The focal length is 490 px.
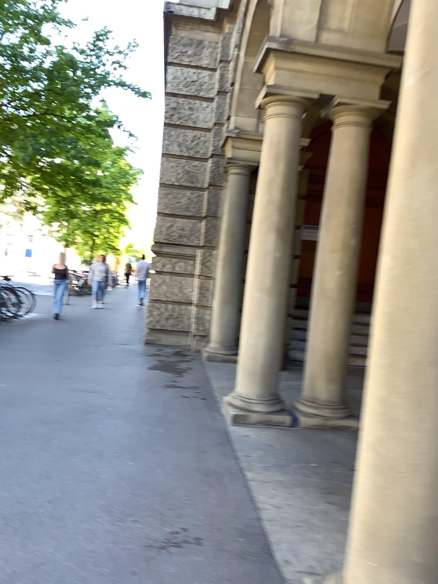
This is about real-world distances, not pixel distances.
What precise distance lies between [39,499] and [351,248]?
11.1 ft

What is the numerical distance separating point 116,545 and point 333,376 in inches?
110

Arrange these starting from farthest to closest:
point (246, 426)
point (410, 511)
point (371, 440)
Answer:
point (246, 426), point (371, 440), point (410, 511)

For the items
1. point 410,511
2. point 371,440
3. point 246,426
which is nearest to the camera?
point 410,511

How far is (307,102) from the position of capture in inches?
186

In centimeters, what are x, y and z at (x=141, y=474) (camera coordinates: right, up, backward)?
(-53, -125, -332)

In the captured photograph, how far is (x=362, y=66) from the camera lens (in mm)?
4574

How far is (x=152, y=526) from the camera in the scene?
269cm

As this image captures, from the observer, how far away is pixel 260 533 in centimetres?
269

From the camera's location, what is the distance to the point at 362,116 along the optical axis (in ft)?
15.4

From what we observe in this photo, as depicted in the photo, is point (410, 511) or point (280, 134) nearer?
point (410, 511)

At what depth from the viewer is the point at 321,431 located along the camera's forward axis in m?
4.45

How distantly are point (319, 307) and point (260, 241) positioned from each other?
2.87 feet

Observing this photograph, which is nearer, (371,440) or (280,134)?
(371,440)

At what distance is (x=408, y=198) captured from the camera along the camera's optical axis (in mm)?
1712

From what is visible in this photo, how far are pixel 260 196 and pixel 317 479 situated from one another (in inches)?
99.0

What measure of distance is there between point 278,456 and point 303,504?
2.53 feet

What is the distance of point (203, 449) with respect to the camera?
384 centimetres

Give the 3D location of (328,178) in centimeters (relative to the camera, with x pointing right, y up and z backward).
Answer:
(104, 108, -468)

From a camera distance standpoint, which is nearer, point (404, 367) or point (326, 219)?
point (404, 367)

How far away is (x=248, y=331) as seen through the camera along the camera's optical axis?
15.6ft

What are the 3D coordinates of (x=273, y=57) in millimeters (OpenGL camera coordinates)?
(495, 2146, -4492)

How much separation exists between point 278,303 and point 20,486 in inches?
104
